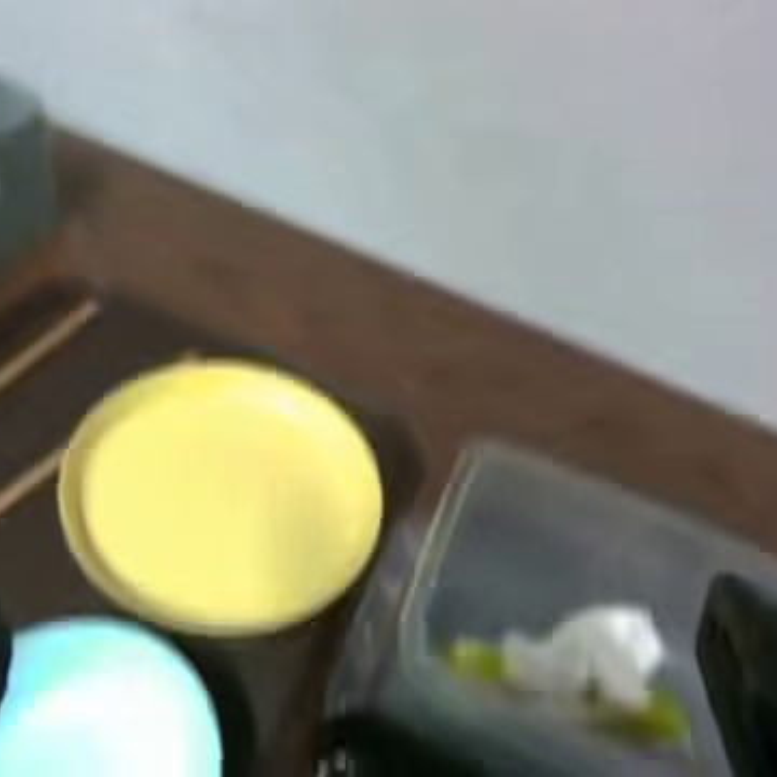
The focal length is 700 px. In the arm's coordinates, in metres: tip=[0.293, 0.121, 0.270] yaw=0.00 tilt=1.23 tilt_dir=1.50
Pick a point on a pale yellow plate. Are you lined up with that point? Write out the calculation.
Pale yellow plate: at (219, 484)
Spot straight below the gripper: below the image
Offset right in the image ≈ -0.028 m
Offset up in the image ≈ 0.219 m
Image right, in the arm's axes = (cos(yaw), sin(yaw)) = (cos(0.00), sin(0.00)) = (1.000, 0.000)
Image up, in the arm's axes = (-sin(yaw), cos(yaw)) = (0.000, 1.000)
Move = offset right × image right + offset up × image up = -0.028 × (1.000, 0.000) + 0.219 × (0.000, 1.000) = (-0.028, 0.219) m
New position = tip + move = (0.293, 0.121) + (-0.028, 0.219) = (0.265, 0.340) m
Distance to move = √((-0.028)² + 0.219²) = 0.221 m
Lined up (within 0.02 m)? 0.221 ≥ 0.02, so no
